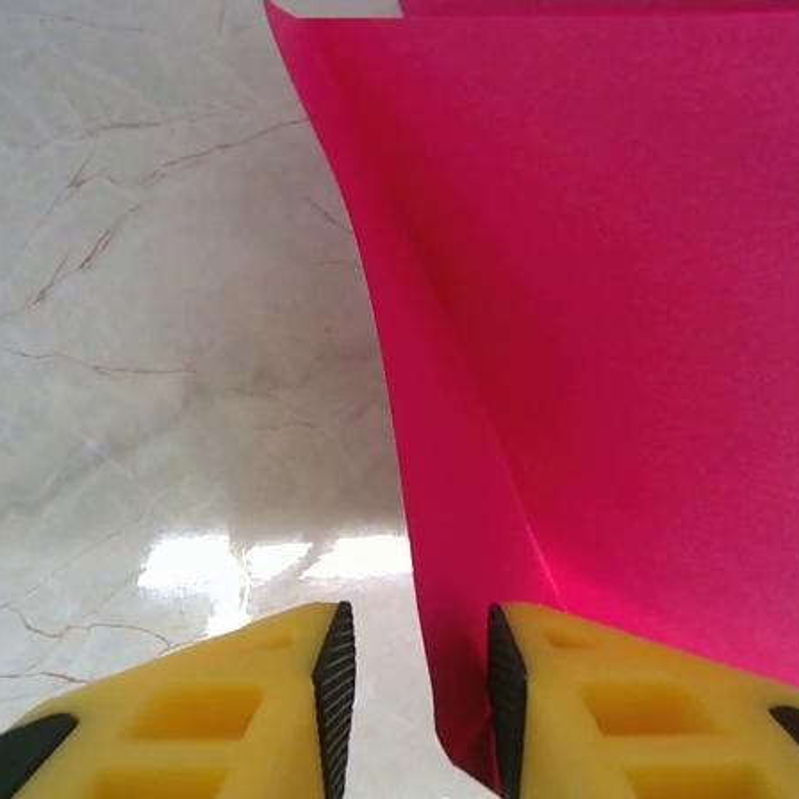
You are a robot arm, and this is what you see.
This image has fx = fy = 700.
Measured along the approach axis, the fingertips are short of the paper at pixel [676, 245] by 46 mm.
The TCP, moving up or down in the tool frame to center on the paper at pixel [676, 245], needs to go 40 mm up.
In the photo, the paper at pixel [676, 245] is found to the right of the gripper.
